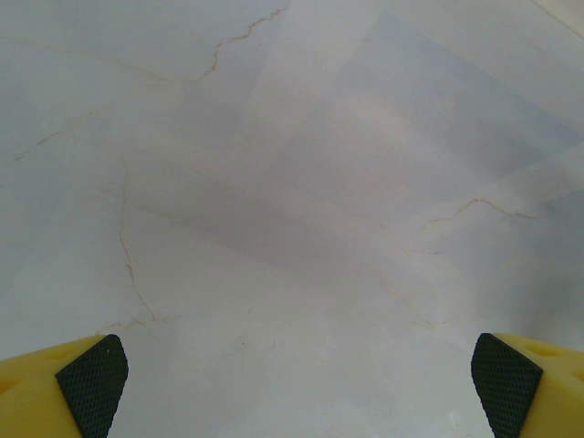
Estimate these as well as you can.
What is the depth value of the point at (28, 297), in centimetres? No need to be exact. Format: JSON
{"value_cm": 16}
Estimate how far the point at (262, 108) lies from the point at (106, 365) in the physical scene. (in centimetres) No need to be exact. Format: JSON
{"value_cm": 18}
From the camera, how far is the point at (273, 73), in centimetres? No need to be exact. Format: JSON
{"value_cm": 24}
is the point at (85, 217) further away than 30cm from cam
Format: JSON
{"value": false}
